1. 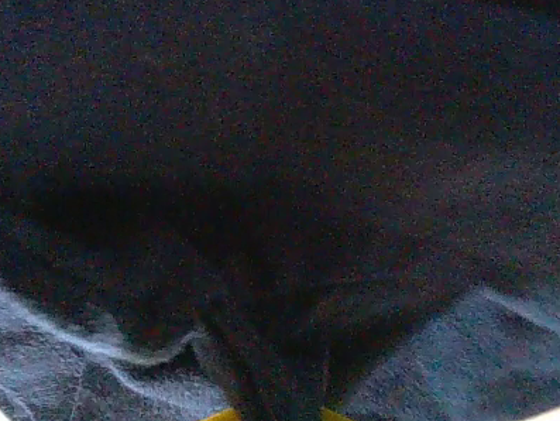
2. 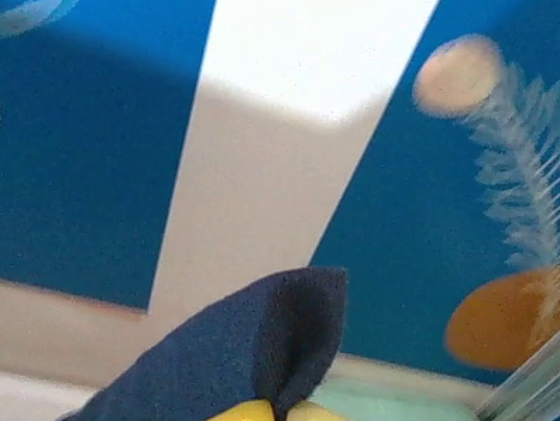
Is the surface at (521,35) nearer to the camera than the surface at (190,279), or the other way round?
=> The surface at (521,35).
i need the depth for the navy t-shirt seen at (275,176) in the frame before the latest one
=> 95 mm.
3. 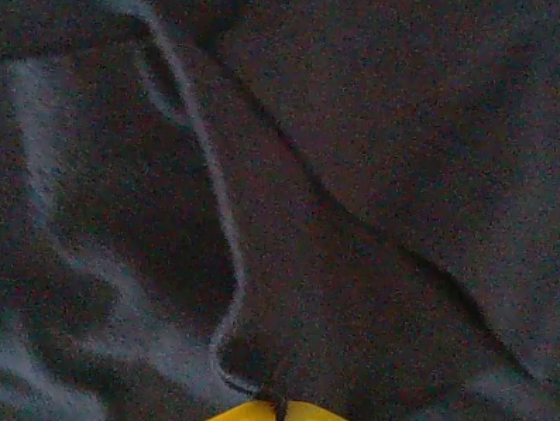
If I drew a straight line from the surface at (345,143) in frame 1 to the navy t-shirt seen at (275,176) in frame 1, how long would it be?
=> 13 mm.
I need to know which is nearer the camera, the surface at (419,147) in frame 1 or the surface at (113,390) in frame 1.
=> The surface at (419,147) in frame 1.
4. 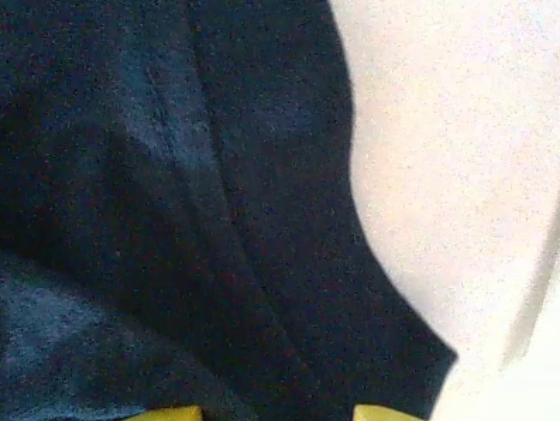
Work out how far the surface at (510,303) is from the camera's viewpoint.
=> 121 mm.
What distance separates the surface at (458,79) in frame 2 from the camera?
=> 358 mm.
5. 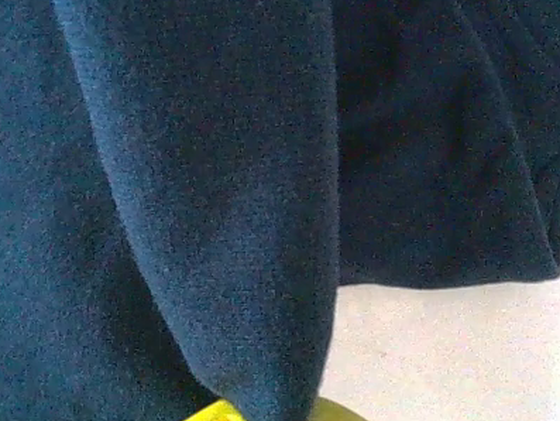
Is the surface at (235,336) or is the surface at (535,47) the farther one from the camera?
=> The surface at (535,47).
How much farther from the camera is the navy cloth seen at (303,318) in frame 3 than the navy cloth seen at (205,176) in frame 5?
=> 41 mm.
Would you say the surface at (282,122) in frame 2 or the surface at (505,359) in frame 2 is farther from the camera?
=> The surface at (505,359) in frame 2.
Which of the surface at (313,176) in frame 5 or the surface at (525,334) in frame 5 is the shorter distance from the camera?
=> The surface at (313,176) in frame 5.
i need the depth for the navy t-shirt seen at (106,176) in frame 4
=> 90 mm.
